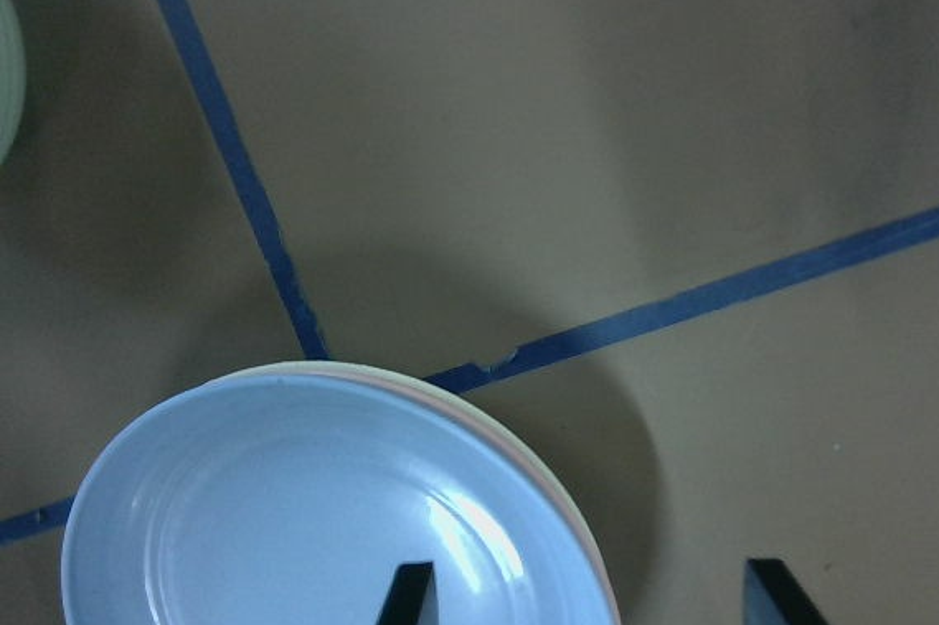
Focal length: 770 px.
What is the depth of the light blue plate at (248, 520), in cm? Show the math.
Actual size ≈ 18.6 cm
Edge pixels: (65, 543), (593, 543)
Apparent size = 593 - 65 = 528 px
Distance from the camera = focal length × actual size / apparent size = 770 × 18.6 / 528 = 27.1 cm
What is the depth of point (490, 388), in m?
0.28
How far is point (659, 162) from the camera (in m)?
0.26
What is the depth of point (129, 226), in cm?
28.0
